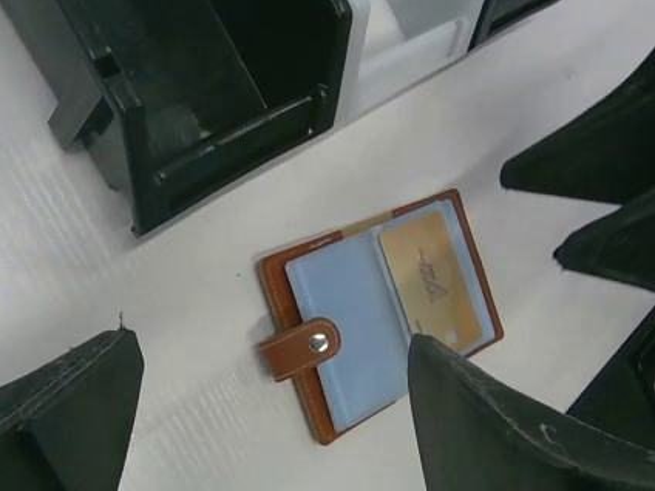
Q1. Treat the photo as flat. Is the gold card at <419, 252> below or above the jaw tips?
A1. In the photo, the gold card at <419, 252> is above the jaw tips.

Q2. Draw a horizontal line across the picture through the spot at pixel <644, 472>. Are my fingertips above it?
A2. Yes.

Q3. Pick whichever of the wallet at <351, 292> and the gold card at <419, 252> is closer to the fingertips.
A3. Go with the wallet.

